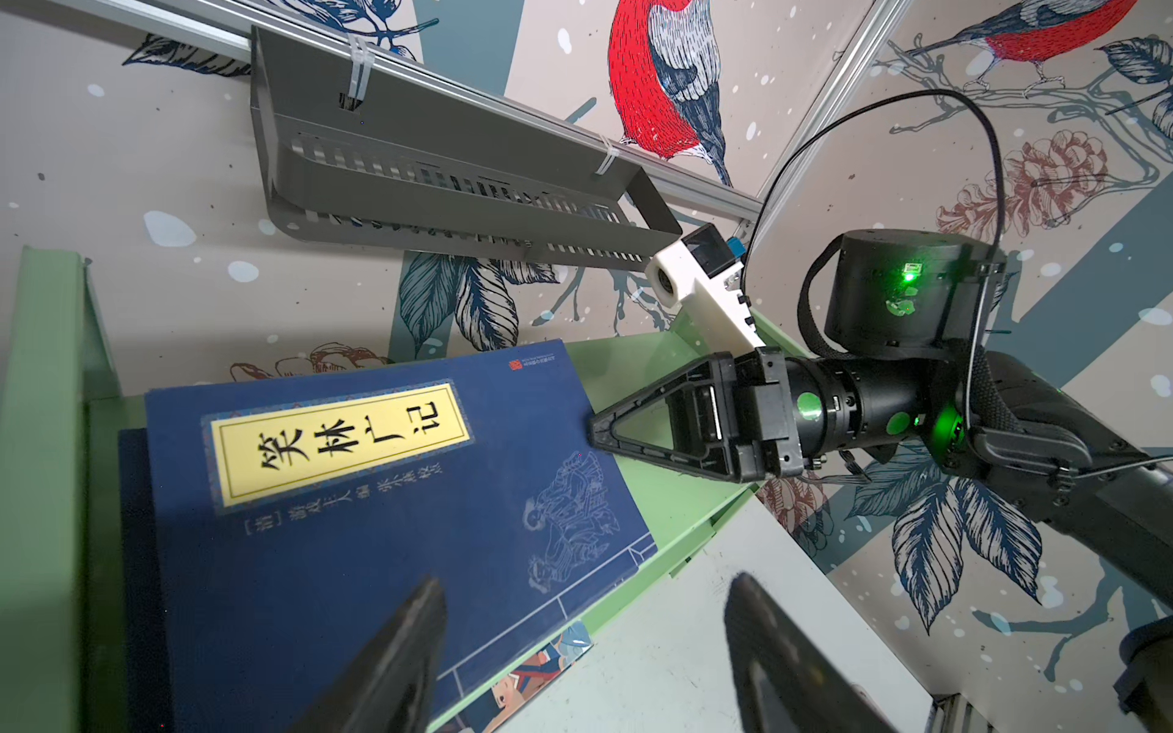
Question: To pick up the yellow label, how wide is it across?
Answer: Somewhere near 29 mm.

Question: Range to the navy book at (344, 484)?
Answer: That's 160 mm.

Question: Need depth of the yellow label from the camera.
Answer: It's 156 mm away.

